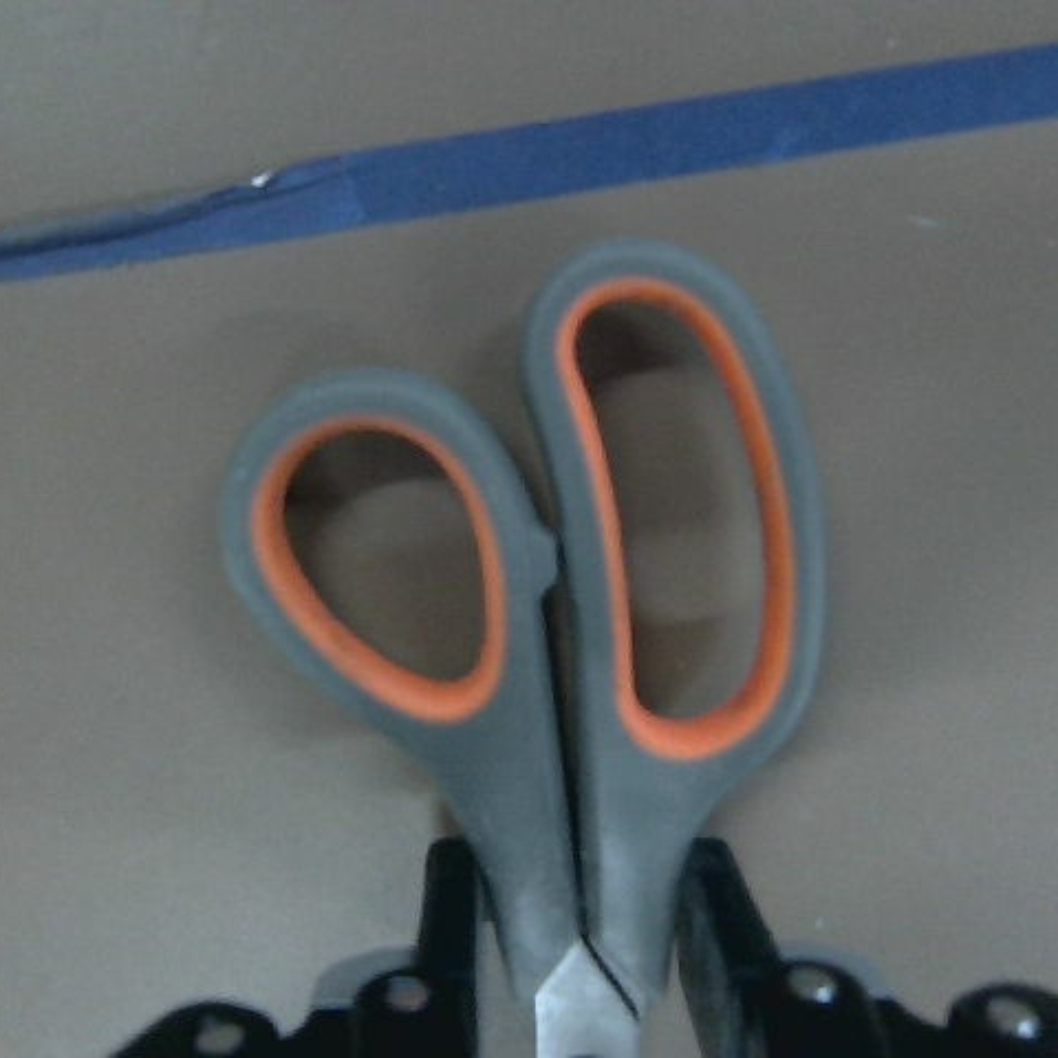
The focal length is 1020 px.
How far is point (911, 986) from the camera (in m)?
0.158
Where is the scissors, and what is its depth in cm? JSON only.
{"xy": [583, 865], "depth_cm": 14.2}
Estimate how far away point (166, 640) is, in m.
0.143
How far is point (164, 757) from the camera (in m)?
0.145
